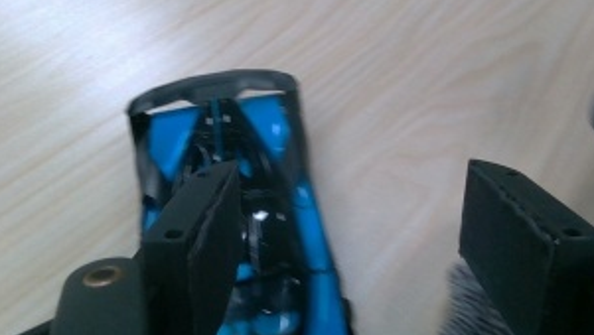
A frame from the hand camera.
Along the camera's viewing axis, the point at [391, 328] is 14.9cm out.
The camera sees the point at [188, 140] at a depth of 16.1cm.
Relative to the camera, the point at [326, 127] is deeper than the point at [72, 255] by 3.4cm.
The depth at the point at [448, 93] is 21.5cm.
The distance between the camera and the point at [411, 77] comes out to 22.2cm.
